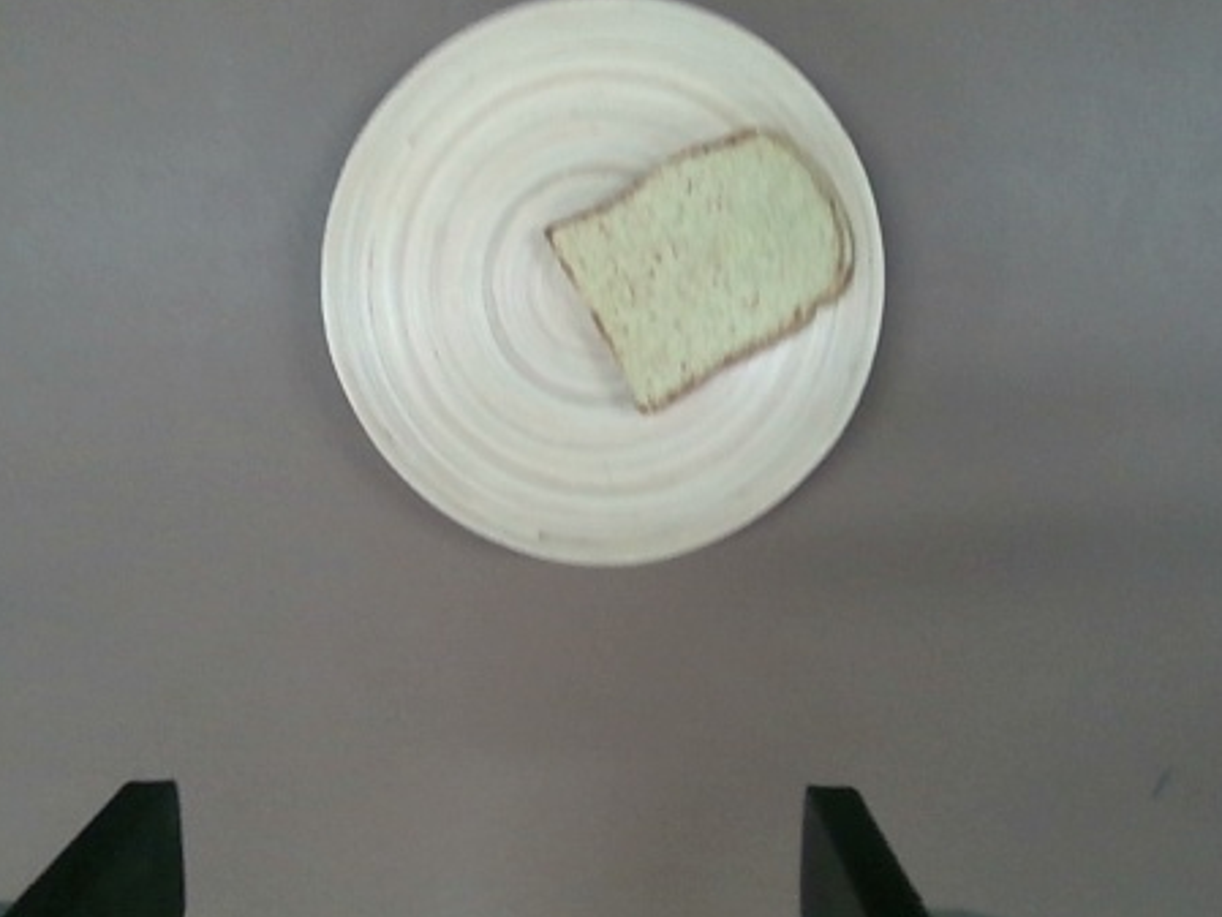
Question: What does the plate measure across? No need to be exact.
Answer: 0.30 m

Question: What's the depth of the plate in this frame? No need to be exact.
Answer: 0.60 m

